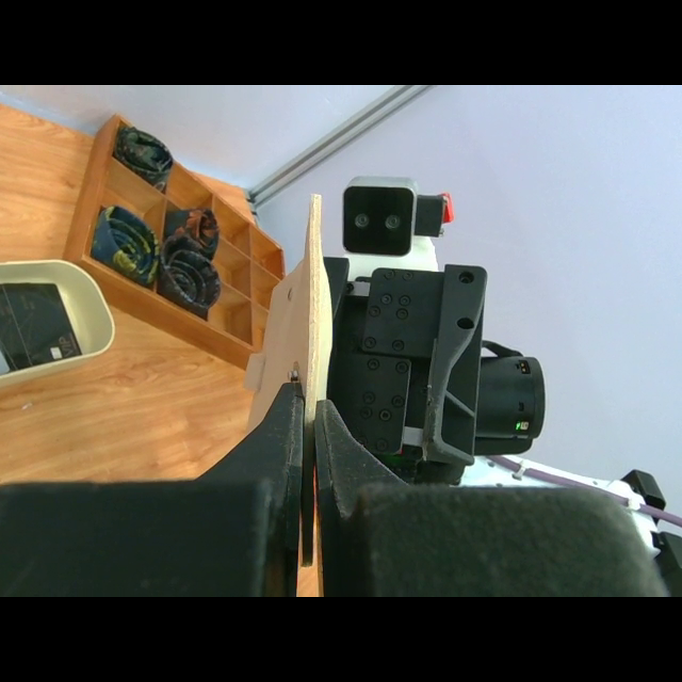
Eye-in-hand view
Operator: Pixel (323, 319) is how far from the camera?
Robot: 0.144 m
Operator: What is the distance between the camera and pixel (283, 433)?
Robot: 0.104 m
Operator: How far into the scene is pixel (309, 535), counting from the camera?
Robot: 0.094 m
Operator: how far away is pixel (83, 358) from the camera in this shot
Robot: 0.418 m
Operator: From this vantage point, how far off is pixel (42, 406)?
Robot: 0.410 m
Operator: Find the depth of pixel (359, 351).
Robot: 0.235 m
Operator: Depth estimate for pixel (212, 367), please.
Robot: 0.632 m
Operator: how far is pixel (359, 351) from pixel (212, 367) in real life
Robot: 0.441 m
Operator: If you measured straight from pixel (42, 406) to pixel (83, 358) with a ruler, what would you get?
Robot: 0.058 m
